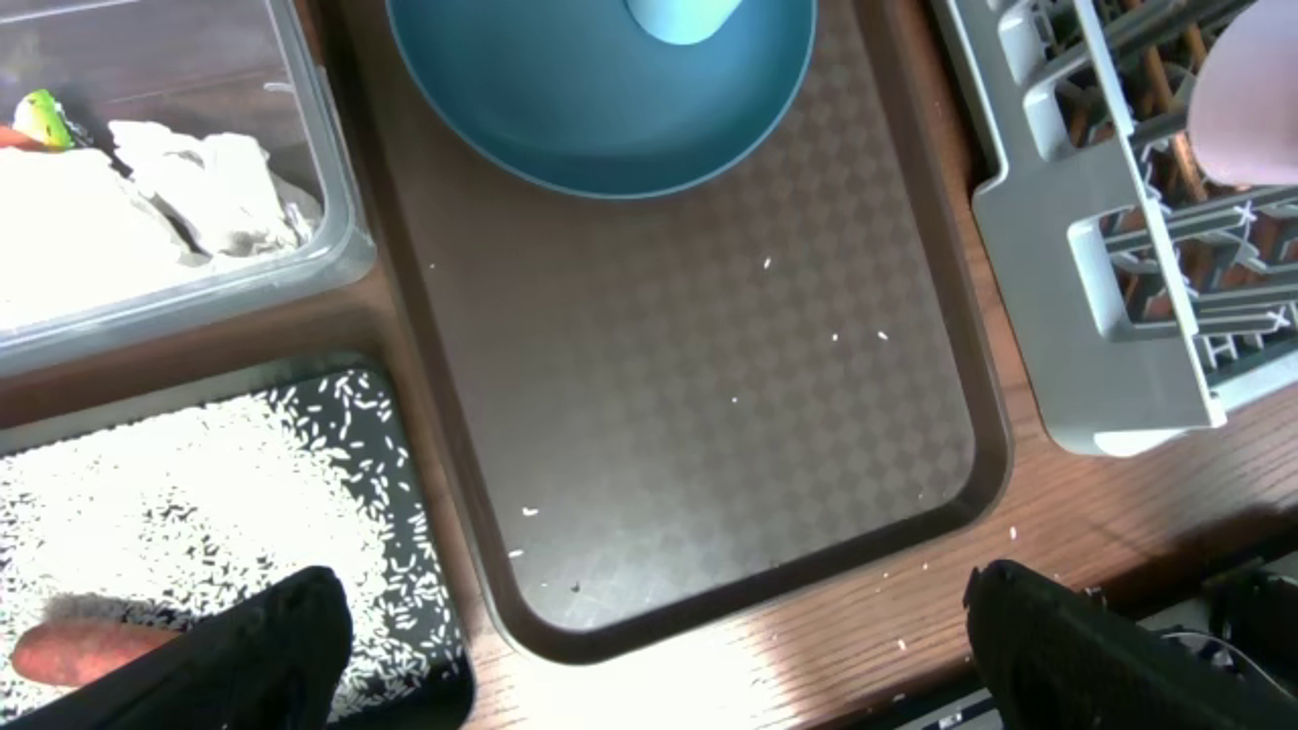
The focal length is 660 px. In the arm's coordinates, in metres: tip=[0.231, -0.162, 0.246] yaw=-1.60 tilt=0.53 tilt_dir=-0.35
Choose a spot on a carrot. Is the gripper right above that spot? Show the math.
Carrot: pixel (69, 651)
Going straight down, the gripper lands at: (563, 451)
Gap right in the picture ≈ -0.209 m
Gap up in the picture ≈ -0.082 m
Picture right, in the arm's axes = (cos(yaw), sin(yaw)) = (cos(-1.60), sin(-1.60)) = (-0.029, -1.000)
Picture up, in the arm's axes = (-sin(yaw), cos(yaw)) = (1.000, -0.029)
Move = gap right * picture right + gap up * picture up = -0.209 * (-0.029, -1.000) + (-0.082) * (1.000, -0.029) = (-0.076, 0.211) m
Target = tip + move = (0.231, -0.162) + (-0.076, 0.211) = (0.155, 0.049) m
Length of the move = sqrt((-0.076)^2 + 0.211^2) = 0.224 m
Lined up (within 0.02 m)? 0.224 >= 0.02, so no
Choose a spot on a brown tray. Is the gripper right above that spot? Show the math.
Brown tray: pixel (733, 408)
Going straight down, the gripper lands at: (563, 451)
Gap right in the picture ≈ 0.091 m
Gap up in the picture ≈ 0.023 m
Picture right, in the arm's axes = (cos(yaw), sin(yaw)) = (cos(-1.60), sin(-1.60)) = (-0.029, -1.000)
Picture up, in the arm's axes = (-sin(yaw), cos(yaw)) = (1.000, -0.029)
Move = gap right * picture right + gap up * picture up = 0.091 * (-0.029, -1.000) + 0.023 * (1.000, -0.029) = (0.020, -0.092) m
Target = tip + move = (0.231, -0.162) + (0.020, -0.092) = (0.251, -0.254) m
Length of the move = sqrt(0.020^2 + (-0.092)^2) = 0.094 m
Lined up (within 0.02 m)? 0.094 >= 0.02, so no
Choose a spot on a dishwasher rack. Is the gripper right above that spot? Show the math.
Dishwasher rack: pixel (1142, 254)
Going straight down, the gripper lands at: (563, 451)
Gap right in the picture ≈ 0.267 m
Gap up in the picture ≈ 0.098 m
Picture right, in the arm's axes = (cos(yaw), sin(yaw)) = (cos(-1.60), sin(-1.60)) = (-0.029, -1.000)
Picture up, in the arm's axes = (-sin(yaw), cos(yaw)) = (1.000, -0.029)
Move = gap right * picture right + gap up * picture up = 0.267 * (-0.029, -1.000) + 0.098 * (1.000, -0.029) = (0.090, -0.270) m
Target = tip + move = (0.231, -0.162) + (0.090, -0.270) = (0.321, -0.432) m
Length of the move = sqrt(0.090^2 + (-0.270)^2) = 0.285 m
Lined up (within 0.02 m)? 0.285 >= 0.02, so no
